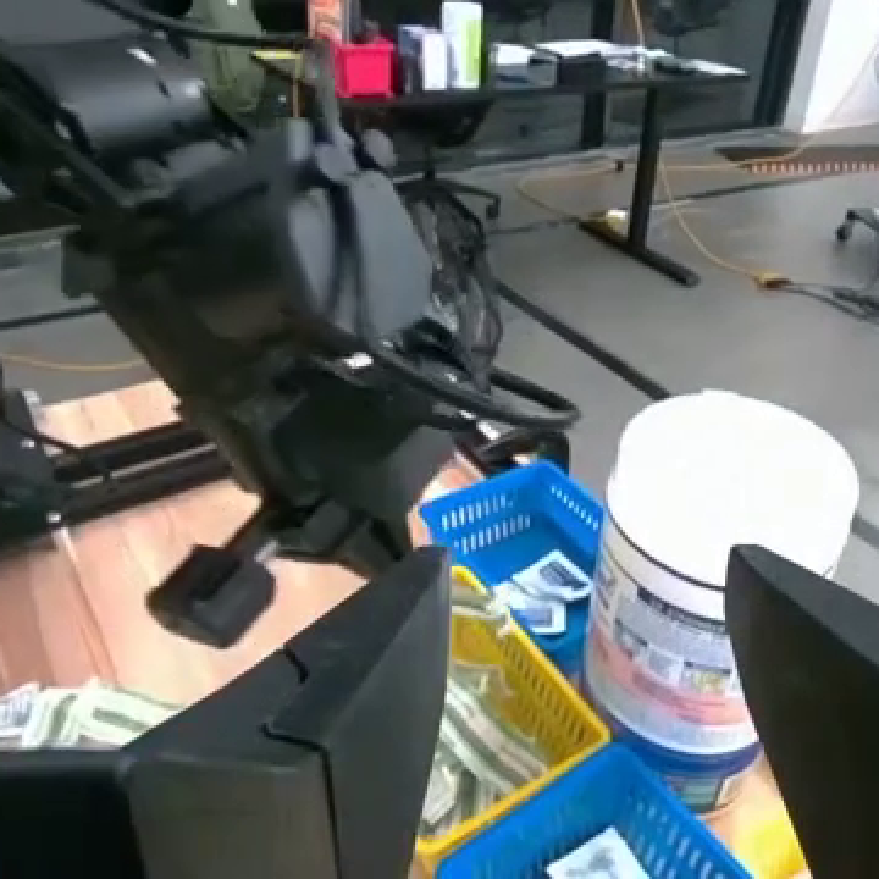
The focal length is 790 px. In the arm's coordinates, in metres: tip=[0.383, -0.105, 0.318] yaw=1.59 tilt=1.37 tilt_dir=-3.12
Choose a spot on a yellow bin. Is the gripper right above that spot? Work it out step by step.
Yellow bin: at (545, 706)
Where the gripper would land: below the picture
Gap right in the picture: about 0.003 m
Gap up in the picture: about 0.211 m
Picture right, in the arm's axes = (cos(yaw), sin(yaw)) = (cos(1.59), sin(1.59)) = (-0.019, 1.000)
Picture up, in the arm's axes = (-sin(yaw), cos(yaw)) = (-1.000, -0.019)
Move = gap right * picture right + gap up * picture up = 0.003 * (-0.019, 1.000) + 0.211 * (-1.000, -0.019) = (-0.211, -0.001) m
New position = tip + move = (0.383, -0.105) + (-0.211, -0.001) = (0.172, -0.106) m
Distance to move = sqrt((-0.211)^2 + (-0.001)^2) = 0.211 m
Lined up (within 0.02 m)? 0.211 >= 0.02, so no
